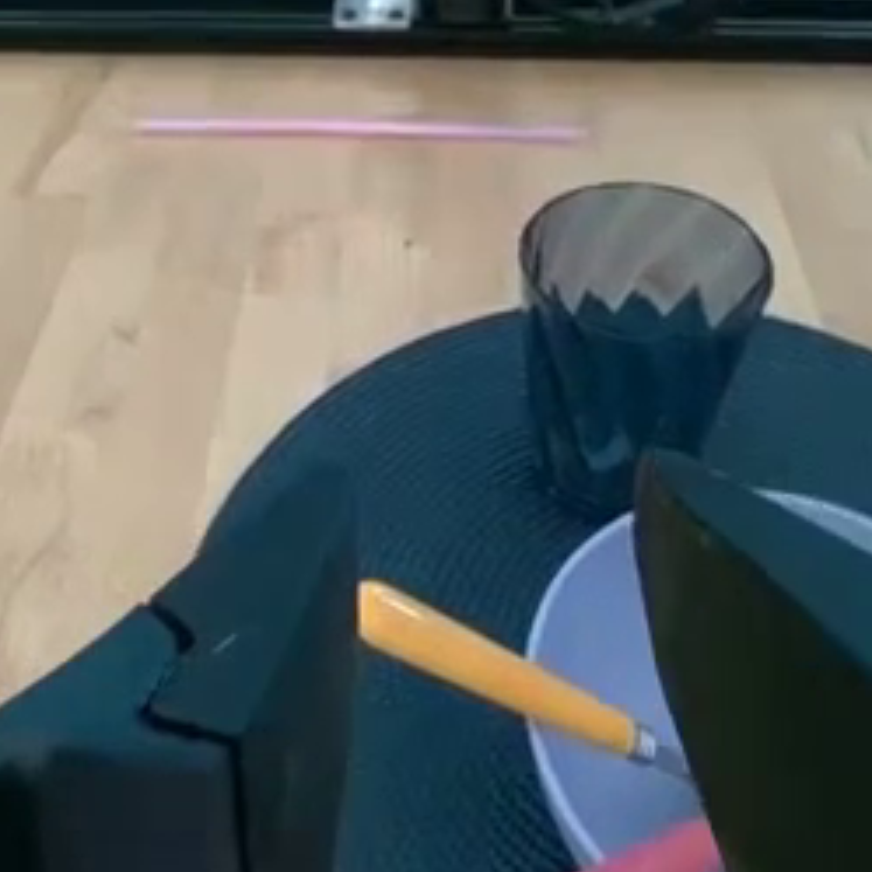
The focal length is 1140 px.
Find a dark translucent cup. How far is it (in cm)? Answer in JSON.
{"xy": [642, 260], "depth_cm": 44.7}
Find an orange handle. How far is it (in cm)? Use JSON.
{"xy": [411, 632], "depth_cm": 28.1}
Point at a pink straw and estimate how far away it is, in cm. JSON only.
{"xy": [253, 127], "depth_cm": 67.5}
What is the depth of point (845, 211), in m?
0.607
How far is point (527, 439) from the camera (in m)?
0.485
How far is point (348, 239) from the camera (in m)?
0.595
